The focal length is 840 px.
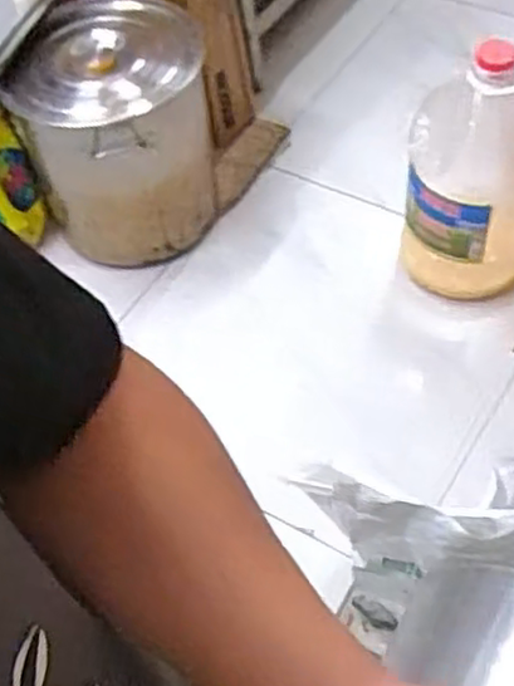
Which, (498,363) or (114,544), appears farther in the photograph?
(498,363)

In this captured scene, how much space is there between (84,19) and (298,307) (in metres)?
0.712

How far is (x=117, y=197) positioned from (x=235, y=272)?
0.329 meters

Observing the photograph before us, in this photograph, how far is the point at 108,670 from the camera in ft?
1.162

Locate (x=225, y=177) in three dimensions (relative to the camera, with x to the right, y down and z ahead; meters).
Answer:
(-0.076, -0.395, 2.130)

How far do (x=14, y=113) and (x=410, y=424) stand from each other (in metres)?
1.019

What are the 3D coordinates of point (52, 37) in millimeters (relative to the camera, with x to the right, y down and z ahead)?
(-383, -563, 1665)

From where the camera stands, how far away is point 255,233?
6.282 ft

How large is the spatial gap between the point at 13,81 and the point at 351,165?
80.2cm

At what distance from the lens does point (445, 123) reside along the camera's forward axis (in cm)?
160.7

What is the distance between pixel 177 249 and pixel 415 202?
52.3 centimetres

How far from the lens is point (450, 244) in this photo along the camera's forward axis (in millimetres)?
1698

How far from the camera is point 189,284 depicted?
1.930 metres

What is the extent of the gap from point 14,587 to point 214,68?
1.801m

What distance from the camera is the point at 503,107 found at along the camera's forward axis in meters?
1.521

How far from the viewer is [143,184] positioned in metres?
1.692

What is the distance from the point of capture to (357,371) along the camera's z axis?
1898mm

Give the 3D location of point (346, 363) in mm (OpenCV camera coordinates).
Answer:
(203, 53, 1902)

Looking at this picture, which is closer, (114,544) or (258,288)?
(114,544)

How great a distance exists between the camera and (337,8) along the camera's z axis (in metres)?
2.270

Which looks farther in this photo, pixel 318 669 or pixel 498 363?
pixel 498 363
